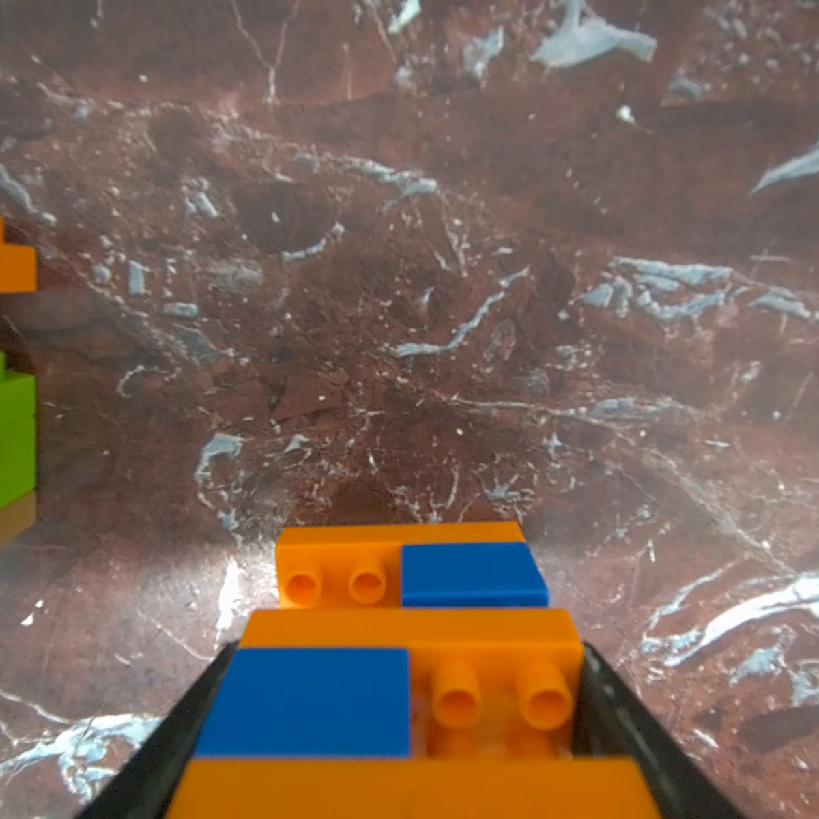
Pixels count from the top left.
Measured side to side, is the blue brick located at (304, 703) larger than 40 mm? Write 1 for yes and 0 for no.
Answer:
0
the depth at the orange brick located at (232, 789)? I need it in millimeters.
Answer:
The camera is 61 mm from the orange brick located at (232, 789).
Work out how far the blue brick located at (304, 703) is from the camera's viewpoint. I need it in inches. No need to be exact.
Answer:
It's 3 in away.
